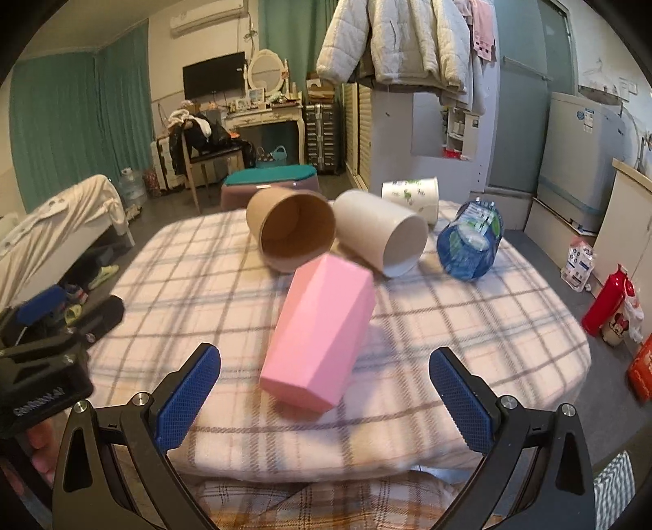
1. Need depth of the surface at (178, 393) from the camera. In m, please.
0.069
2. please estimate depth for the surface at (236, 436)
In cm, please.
13.4
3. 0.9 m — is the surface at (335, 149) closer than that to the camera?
No
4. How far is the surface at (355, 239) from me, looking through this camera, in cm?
25.8
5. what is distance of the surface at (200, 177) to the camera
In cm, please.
203.7
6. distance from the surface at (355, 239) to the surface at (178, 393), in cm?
22.0
